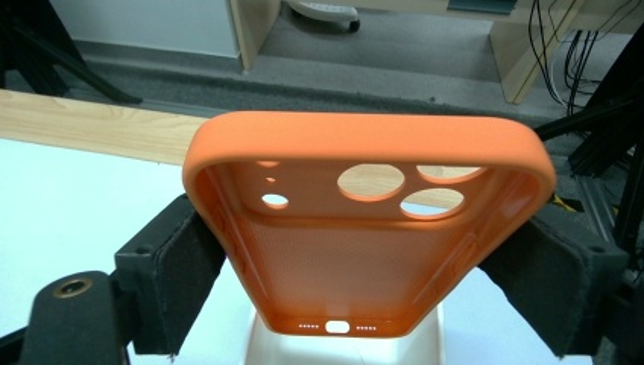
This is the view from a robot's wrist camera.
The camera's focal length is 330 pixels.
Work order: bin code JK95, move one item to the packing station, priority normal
What's the distance from my viewpoint to the spot at (565, 66) (cm)?
Answer:
Approx. 136.4 cm
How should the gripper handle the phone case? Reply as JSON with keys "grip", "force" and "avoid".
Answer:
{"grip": "hold by the two opposite side edges", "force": "light, just enough to stop slipping", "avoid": "squeezing hard enough to bend the case"}
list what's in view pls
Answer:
Phone case, black gripper jaws, white tabletop, white box or tray, cables, grey floor
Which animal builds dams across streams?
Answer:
The beaver
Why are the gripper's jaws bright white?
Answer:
They aren't, they're black.
Tell me the distance from the camera to the spot at (576, 181). Give it in cm.
Answer:
Approx. 114.3 cm
Find the distance between the orange phone case located at (365, 228) and the camera. Give it in cm.
Answer:
Approx. 8.8 cm
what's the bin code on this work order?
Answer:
The bin code is JK95.
